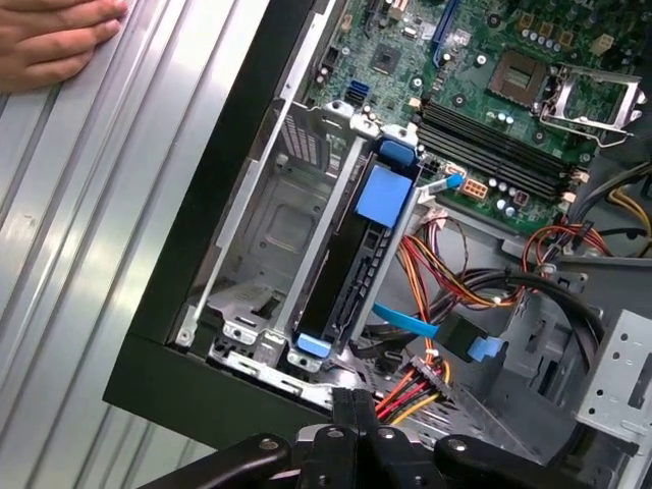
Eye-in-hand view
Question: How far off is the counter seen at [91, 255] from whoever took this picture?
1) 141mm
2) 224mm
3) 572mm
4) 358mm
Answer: 4)

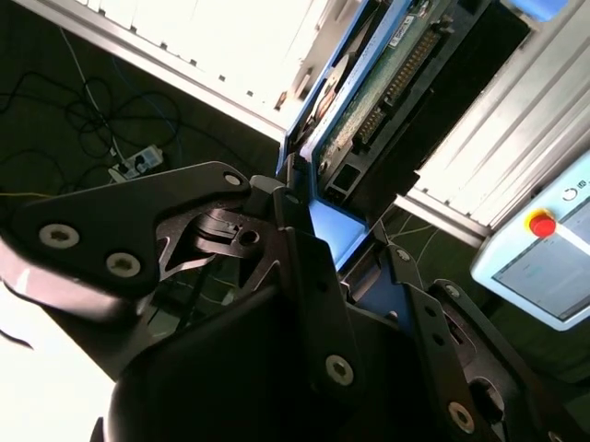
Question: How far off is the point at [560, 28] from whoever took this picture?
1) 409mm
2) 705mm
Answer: 1)

